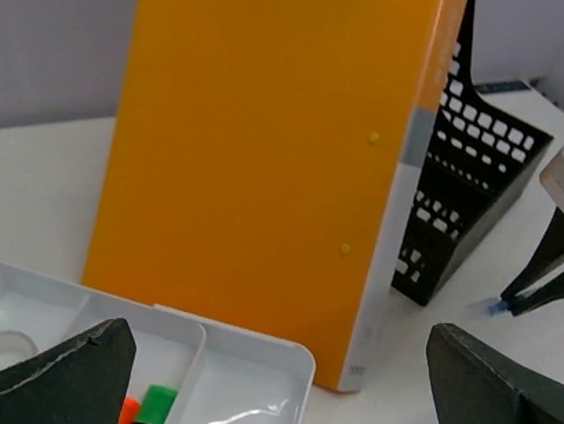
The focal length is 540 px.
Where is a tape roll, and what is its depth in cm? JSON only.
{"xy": [2, 348], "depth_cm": 41.1}
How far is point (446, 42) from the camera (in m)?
0.389
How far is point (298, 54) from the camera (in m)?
0.403
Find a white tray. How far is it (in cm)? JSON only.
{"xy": [280, 365], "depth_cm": 44.1}
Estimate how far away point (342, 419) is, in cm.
43.3
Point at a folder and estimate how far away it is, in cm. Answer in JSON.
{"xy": [268, 144], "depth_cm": 42.0}
